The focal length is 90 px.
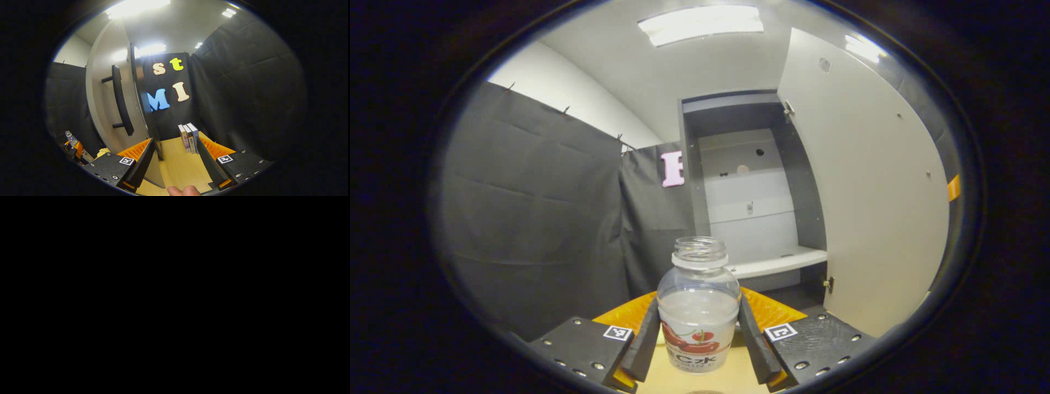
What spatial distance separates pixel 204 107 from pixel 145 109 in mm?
850

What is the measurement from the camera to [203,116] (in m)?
1.111

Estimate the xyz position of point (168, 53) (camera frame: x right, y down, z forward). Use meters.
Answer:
(-0.109, -0.980, 1.405)

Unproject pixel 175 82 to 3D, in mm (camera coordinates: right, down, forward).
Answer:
(13, -281, 1230)

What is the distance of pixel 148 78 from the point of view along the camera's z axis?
1.175 meters

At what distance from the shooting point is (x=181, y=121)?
109.1 centimetres

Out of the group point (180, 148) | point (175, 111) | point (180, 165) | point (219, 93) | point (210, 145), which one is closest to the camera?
point (210, 145)

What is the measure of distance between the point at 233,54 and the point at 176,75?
88.9 cm

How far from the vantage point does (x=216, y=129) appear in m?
0.907

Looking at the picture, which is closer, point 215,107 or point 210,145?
point 210,145

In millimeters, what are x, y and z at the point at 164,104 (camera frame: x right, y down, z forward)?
(-125, 52, 1059)

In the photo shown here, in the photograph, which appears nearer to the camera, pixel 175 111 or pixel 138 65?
pixel 138 65

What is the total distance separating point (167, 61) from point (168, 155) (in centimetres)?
145.3

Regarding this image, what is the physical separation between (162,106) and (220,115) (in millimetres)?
703

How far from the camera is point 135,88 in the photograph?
43.8cm

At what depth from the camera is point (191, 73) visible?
4.273ft

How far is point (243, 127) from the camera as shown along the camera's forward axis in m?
0.605

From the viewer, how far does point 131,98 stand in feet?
1.133

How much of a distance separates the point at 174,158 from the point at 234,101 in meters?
0.753

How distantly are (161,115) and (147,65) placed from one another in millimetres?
912

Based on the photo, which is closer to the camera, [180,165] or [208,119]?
[180,165]

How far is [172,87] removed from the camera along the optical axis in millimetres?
1199

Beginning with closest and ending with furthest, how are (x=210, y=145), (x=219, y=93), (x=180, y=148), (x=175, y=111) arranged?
1. (x=210, y=145)
2. (x=180, y=148)
3. (x=219, y=93)
4. (x=175, y=111)
